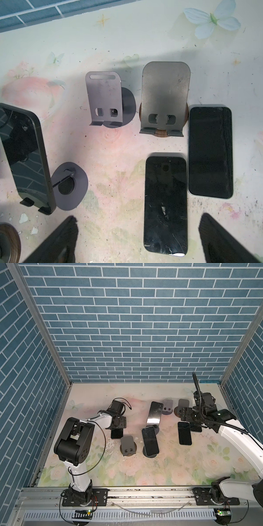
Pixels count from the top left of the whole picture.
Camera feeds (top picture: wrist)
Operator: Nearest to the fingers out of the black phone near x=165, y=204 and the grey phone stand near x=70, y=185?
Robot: the black phone
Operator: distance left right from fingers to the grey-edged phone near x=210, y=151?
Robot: right by 5.2 inches
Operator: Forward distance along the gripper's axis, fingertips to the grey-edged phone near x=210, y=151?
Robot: about 6.2 inches
